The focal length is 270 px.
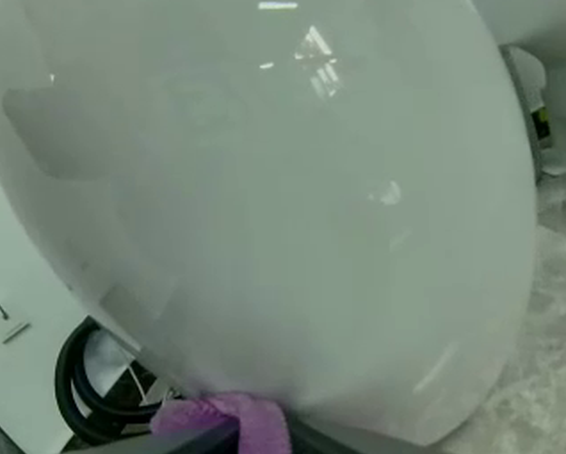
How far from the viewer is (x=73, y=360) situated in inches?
18.45

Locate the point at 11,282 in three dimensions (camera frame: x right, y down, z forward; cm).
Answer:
(-66.1, 10.1, 46.7)

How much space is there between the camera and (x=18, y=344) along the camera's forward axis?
40.9 cm

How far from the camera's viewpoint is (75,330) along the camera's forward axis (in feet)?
1.669

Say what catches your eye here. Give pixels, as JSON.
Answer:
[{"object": "toilet bowl", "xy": [253, 154]}]

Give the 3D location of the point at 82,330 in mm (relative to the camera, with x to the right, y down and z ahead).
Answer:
(-484, 231, 515)

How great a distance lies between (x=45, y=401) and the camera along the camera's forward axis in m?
0.390

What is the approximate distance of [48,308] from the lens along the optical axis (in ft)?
1.724

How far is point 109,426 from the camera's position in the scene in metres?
0.405

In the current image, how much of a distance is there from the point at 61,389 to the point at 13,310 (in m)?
0.230

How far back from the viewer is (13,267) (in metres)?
0.488

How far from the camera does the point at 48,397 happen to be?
15.80 inches
